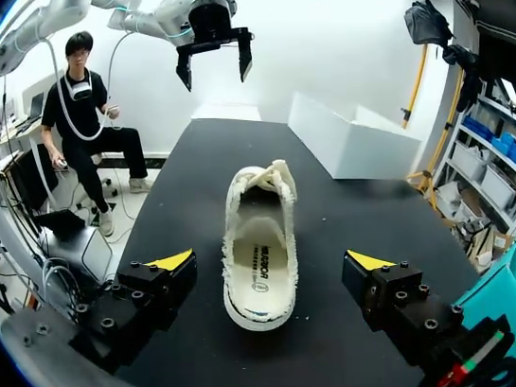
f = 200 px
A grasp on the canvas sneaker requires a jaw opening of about 8 centimetres.
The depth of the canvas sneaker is 23 centimetres.
